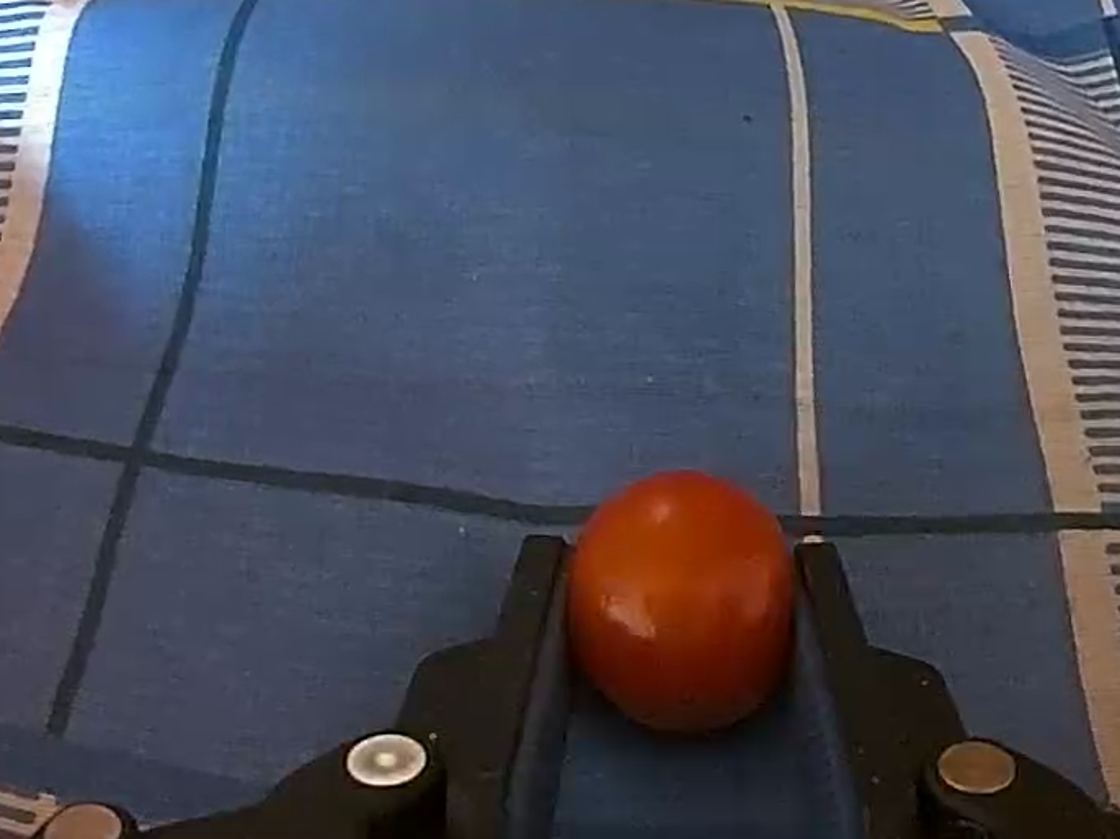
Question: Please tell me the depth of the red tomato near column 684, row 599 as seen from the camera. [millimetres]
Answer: Approximately 104 millimeters.

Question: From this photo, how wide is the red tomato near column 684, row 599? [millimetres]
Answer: Approximately 25 millimeters.

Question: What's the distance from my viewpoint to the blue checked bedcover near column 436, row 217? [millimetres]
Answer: Approximately 152 millimeters.

